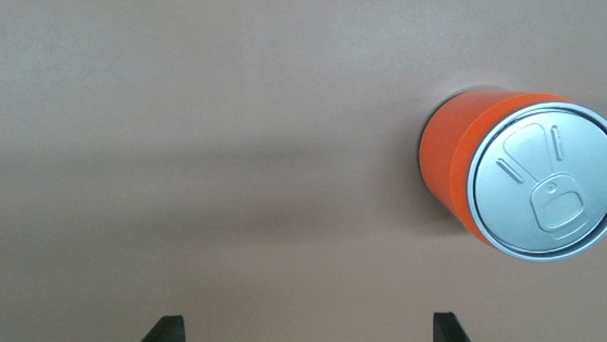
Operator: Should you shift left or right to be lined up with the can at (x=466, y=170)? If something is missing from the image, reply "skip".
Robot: Right.
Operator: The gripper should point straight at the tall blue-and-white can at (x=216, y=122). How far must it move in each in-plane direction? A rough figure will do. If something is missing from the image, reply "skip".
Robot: skip
